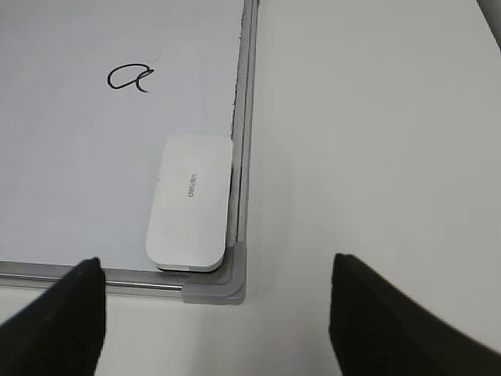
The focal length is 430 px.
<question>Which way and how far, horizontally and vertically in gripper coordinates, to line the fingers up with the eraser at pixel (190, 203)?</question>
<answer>It's 17 millimetres left and 77 millimetres down.</answer>
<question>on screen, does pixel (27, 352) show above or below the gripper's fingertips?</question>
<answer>Pixel (27, 352) appears below the gripper's fingertips in the photo.</answer>
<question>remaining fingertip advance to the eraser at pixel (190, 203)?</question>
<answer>About 218 millimetres along the axis.</answer>
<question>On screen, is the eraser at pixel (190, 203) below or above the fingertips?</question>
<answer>The eraser at pixel (190, 203) appears above the fingertips in the camera image.</answer>
